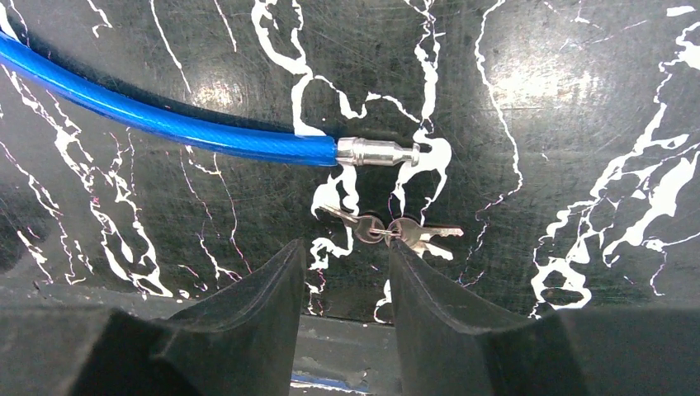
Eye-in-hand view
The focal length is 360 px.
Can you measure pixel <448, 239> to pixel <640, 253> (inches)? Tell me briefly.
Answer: The real-world distance between pixel <448, 239> and pixel <640, 253> is approximately 3.0 inches.
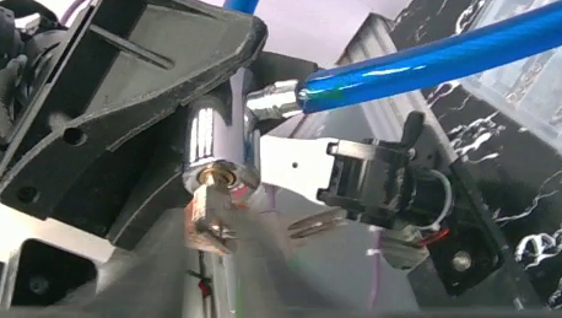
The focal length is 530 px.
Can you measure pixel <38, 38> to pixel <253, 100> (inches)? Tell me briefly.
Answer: The real-world distance between pixel <38, 38> and pixel <253, 100> is approximately 6.7 inches.
